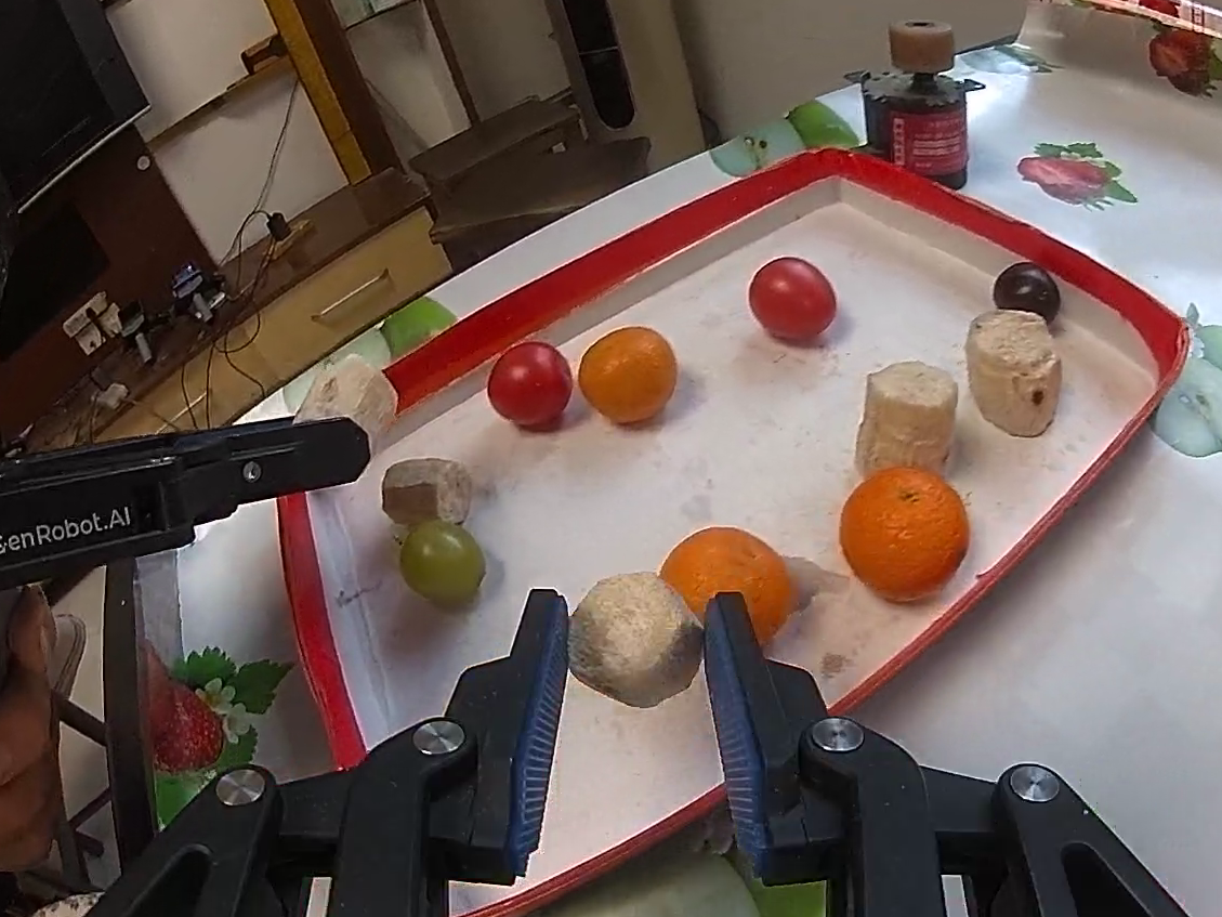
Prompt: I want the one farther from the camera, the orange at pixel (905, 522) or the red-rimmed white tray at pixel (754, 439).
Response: The red-rimmed white tray.

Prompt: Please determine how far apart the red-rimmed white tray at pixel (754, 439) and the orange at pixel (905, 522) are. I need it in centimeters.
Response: I'd say 7.7 cm.

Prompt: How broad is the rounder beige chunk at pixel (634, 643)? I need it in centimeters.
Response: About 2.6 cm, judging by the image.

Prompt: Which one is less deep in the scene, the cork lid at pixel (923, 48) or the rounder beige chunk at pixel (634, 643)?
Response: It's the rounder beige chunk.

